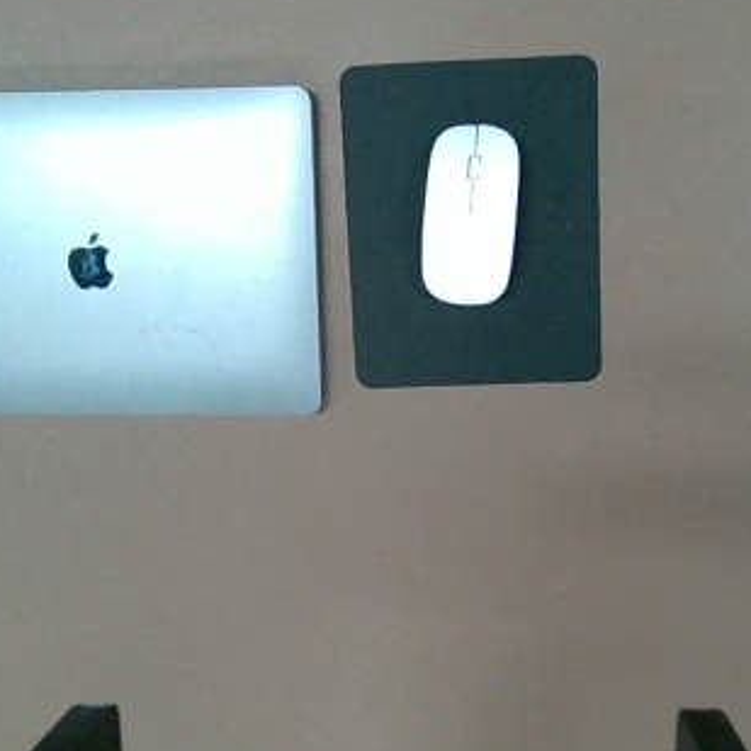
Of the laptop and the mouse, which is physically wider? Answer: laptop
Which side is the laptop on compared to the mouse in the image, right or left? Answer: left
